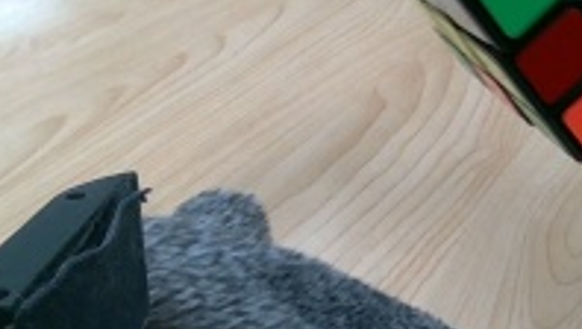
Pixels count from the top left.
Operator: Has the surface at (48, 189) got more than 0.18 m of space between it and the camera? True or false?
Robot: true
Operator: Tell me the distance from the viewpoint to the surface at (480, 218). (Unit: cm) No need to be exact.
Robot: 28 cm
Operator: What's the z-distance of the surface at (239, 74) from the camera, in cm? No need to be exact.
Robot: 35 cm
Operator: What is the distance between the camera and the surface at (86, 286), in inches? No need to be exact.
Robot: 3 in
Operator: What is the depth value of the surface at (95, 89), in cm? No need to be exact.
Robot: 32 cm
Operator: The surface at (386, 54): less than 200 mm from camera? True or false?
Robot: false
